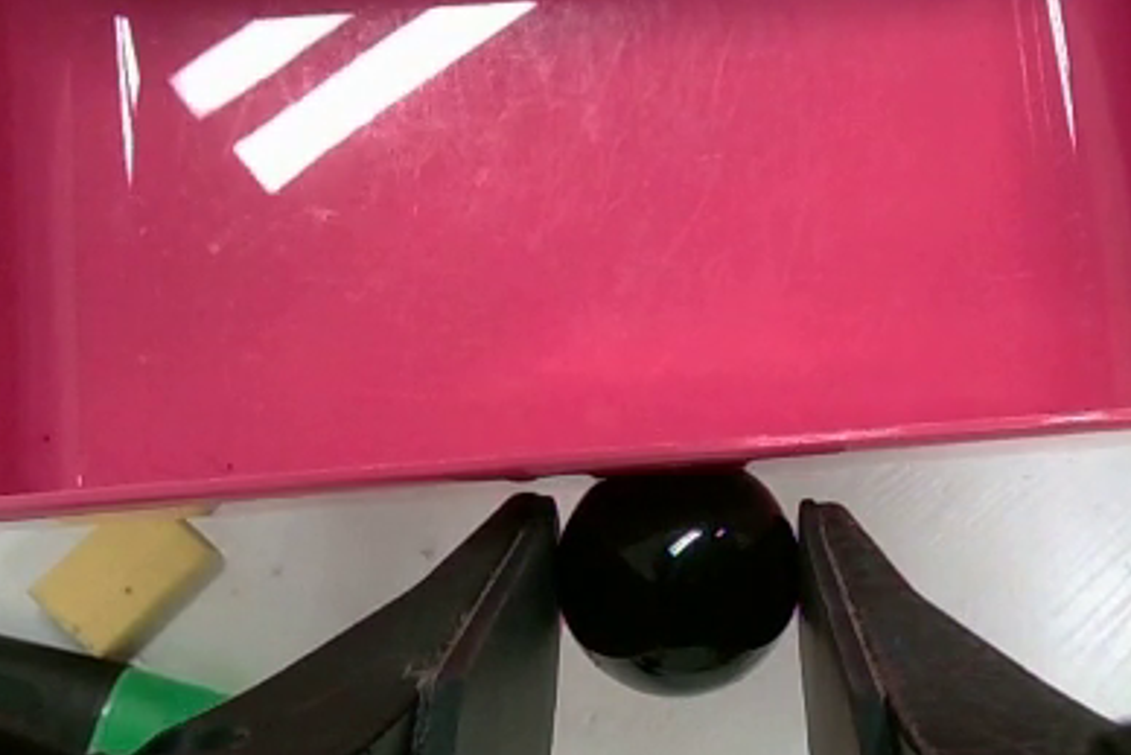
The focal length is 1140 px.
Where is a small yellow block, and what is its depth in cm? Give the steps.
Position in the image: (129, 572)
Edge pixels: (89, 538), (164, 618)
Span in the image = √((164 - 89)² + (618 - 538)²) = 110 px
Physical span ≈ 2.4 cm
Depth = focal length · physical span / span in the image = 1140 · 2.4 / 110 = 24.9 cm
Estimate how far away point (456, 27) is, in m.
0.164
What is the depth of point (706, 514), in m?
0.135
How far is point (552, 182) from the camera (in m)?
0.166
